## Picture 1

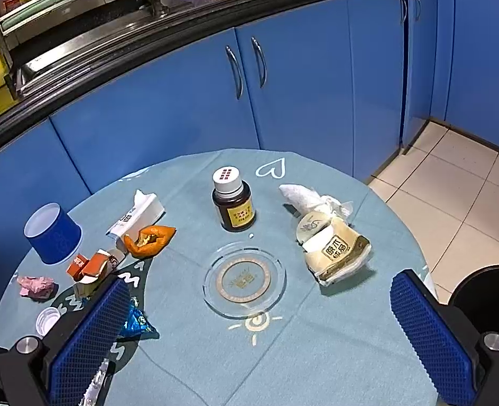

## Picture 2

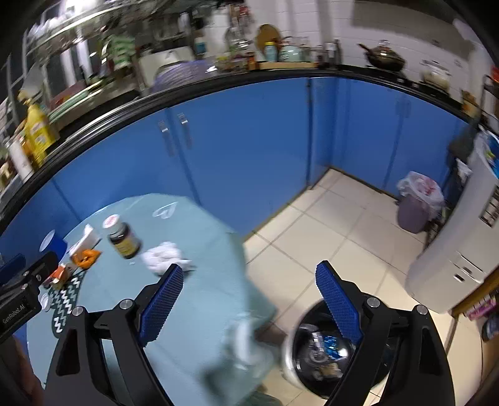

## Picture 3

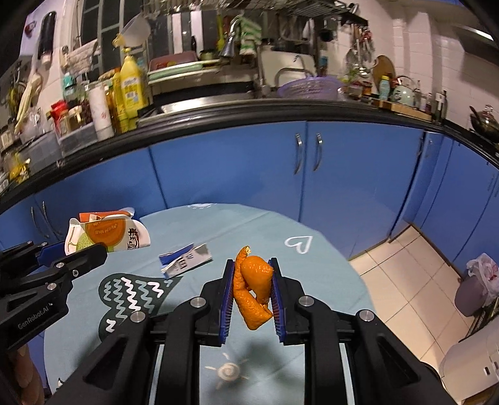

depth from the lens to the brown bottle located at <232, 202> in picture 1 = 357 millimetres
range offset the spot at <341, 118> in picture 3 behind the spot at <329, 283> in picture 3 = 222 millimetres
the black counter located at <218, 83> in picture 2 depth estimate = 499 millimetres
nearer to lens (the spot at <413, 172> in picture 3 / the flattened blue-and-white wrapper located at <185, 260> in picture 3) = the flattened blue-and-white wrapper located at <185, 260> in picture 3
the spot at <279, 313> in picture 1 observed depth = 296 millimetres
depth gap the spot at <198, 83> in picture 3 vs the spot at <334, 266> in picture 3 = 487 millimetres
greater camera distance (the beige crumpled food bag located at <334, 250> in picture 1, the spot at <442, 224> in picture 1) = the spot at <442, 224> in picture 1
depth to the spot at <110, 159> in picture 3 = 341 millimetres
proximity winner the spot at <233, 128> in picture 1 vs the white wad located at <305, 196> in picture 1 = the white wad located at <305, 196> in picture 1
